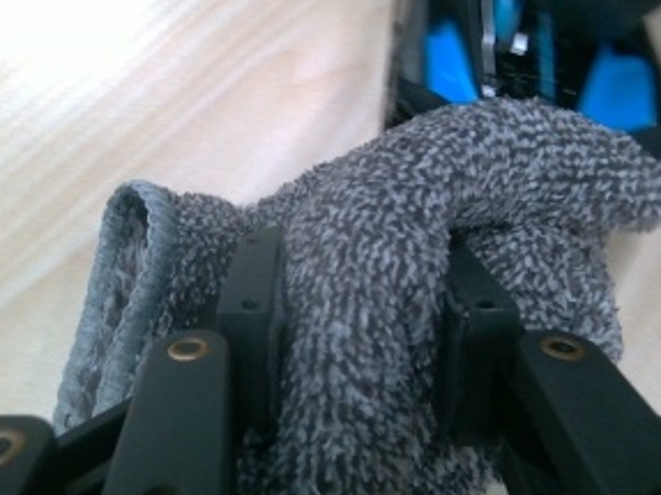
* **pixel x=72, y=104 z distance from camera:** 14.3 cm
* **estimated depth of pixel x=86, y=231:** 12.9 cm
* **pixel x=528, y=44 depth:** 11.8 cm
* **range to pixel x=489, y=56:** 11.9 cm
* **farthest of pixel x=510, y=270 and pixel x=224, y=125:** pixel x=224, y=125
